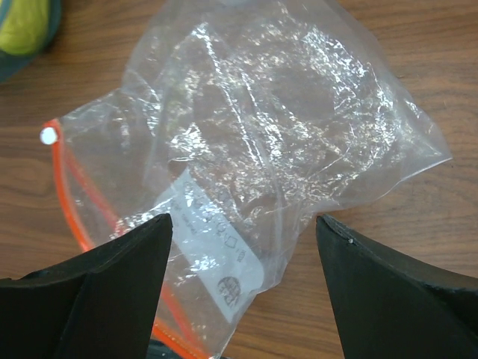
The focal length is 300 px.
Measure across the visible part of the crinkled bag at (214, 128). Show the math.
True span ≈ 24.4 cm
Opposite edges: (140, 41), (301, 230)
Span in pixels = √((301 − 140)² + (230 − 41)²) = 248 px
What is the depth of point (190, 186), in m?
0.284
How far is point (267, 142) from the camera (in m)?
0.263
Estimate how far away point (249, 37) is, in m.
0.261
